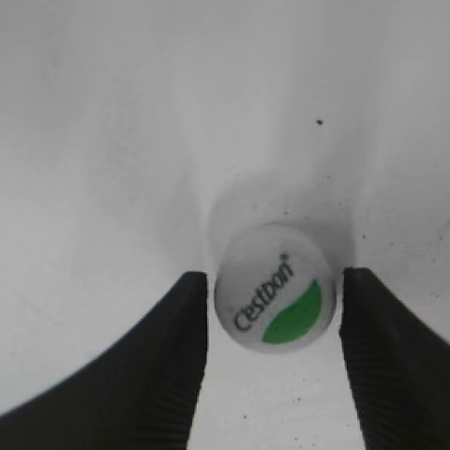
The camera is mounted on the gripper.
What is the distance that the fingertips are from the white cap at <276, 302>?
About 12 mm
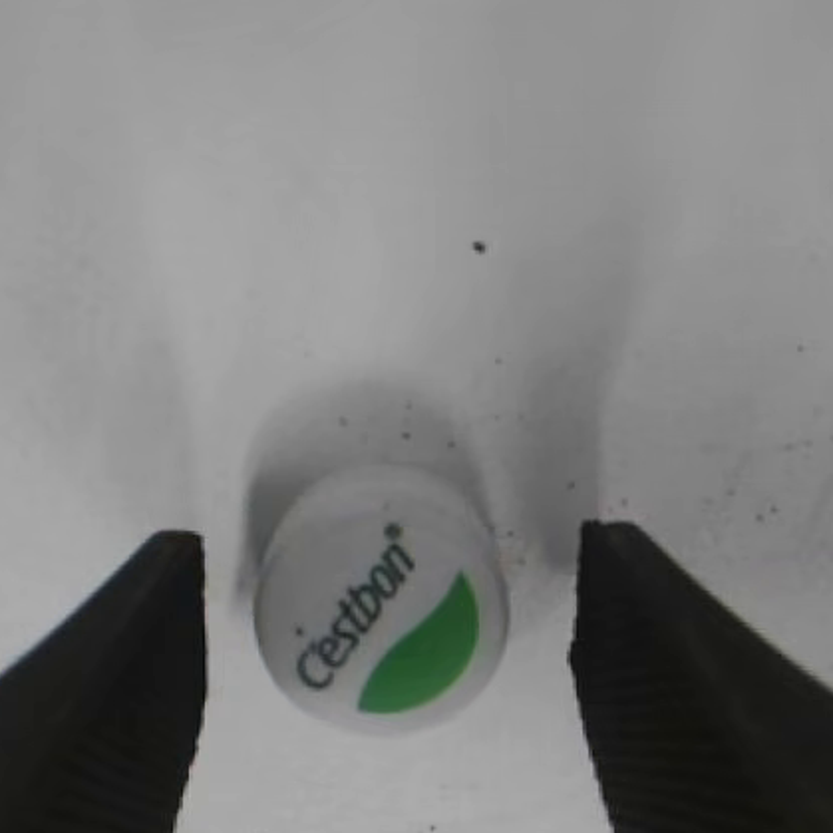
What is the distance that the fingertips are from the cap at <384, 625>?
About 9 mm
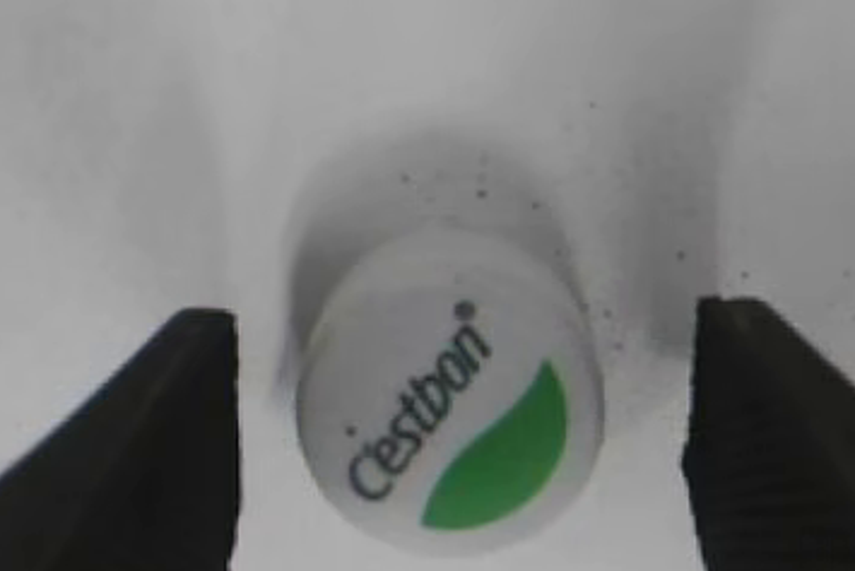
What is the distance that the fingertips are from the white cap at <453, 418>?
About 9 mm
